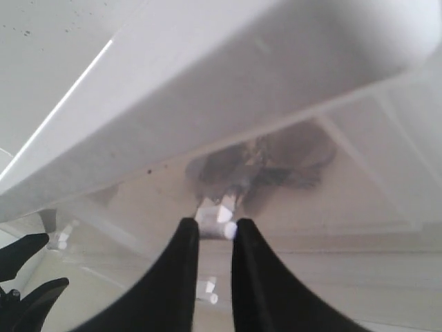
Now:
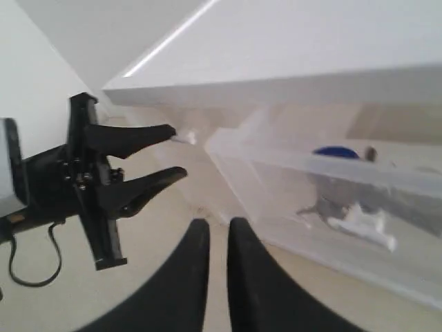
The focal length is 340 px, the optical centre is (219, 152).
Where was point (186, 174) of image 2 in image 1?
[68, 283]
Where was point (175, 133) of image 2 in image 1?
[43, 238]
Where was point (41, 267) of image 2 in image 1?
out of view
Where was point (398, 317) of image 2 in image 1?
out of view
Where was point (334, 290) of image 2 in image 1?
out of view
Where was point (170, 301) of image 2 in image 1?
on the gripper
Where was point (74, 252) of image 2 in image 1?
out of view
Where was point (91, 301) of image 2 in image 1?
out of view
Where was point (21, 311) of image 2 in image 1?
out of view
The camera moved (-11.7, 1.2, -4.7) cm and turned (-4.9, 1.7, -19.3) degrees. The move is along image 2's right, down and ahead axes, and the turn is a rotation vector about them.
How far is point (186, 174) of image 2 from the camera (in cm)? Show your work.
Match in image 1: (68, 283)
Lens distortion: small
With the camera's turn undone = (68, 283) rotated by (4.9, -1.7, 19.3) degrees = (29, 195)
Shift in x = 29 - 186 = -157 px
Pixels from centre = 29 - 219 = -190 px
Depth = (focal length * move right - pixels from centre * move ahead) / shift = (340 * (-11.7) - (-190) * (-4.7)) / (-157) = (-3978 - 893) / (-157) = -4871 / (-157) = 31.0 cm
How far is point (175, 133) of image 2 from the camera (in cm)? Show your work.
Match in image 1: (43, 238)
Lens distortion: small
With the camera's turn undone = (43, 238) rotated by (4.9, -1.7, 19.3) degrees = (18, 145)
Shift in x = 18 - 175 = -157 px
Pixels from centre = 18 - 219 = -201 px
Depth = (focal length * move right - pixels from centre * move ahead) / shift = (340 * (-11.7) - (-201) * (-4.7)) / (-157) = (-3978 - 944.7) / (-157) = -4922.7 / (-157) = 31.4 cm
